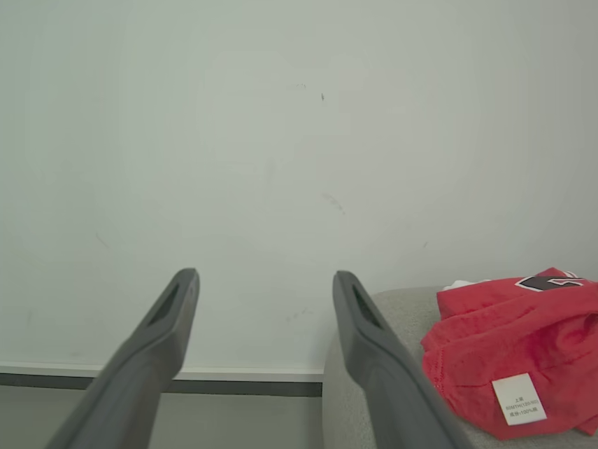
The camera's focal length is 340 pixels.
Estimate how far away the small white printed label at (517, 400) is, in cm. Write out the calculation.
True span ~ 2.6 cm
Edge pixels: (500, 407), (536, 393)
Apparent span = sqrt((536 - 500)**2 + (407 - 393)**2) = 39 px
Depth = focal length * true span / apparent span = 340 * 2.6 / 39 = 22.7 cm
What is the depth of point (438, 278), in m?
0.616
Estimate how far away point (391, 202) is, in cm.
57.0
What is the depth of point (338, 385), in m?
0.422
